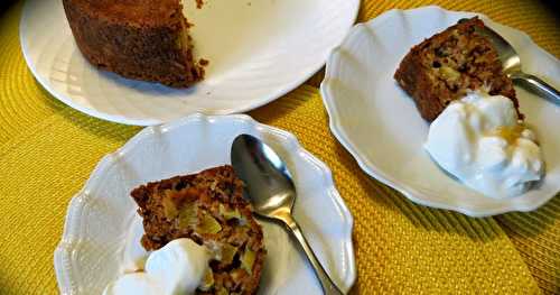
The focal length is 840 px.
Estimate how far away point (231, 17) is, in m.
0.654
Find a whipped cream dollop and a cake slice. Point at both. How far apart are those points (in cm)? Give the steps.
Whipped cream dollop: pixel (486, 146), depth ≈ 49.5 cm
Cake slice: pixel (453, 68), depth ≈ 54.2 cm
Difference across the image ≈ 5.1 cm
Depth difference = 54.2 − 49.5 = 4.7 cm
Straight-line distance = √(difference across the image² + depth difference²) = √(5.1² + 4.7²) = 6.9 cm
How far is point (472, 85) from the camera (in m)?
0.528
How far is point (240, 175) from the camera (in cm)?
50.4
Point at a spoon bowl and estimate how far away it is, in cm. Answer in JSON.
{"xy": [263, 176], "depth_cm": 50.5}
